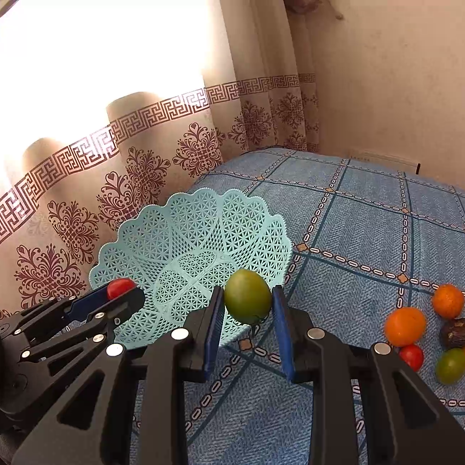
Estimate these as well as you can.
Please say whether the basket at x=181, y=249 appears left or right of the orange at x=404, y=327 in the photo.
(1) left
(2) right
(1) left
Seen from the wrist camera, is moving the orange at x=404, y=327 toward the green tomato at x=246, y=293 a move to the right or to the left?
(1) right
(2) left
(2) left
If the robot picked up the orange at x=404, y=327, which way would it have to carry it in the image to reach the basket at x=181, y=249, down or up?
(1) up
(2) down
(1) up
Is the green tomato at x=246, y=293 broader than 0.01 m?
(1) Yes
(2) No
(1) Yes
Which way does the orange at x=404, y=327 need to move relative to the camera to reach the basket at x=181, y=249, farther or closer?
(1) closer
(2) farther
(2) farther
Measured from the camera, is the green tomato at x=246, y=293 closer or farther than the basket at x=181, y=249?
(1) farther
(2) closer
(2) closer
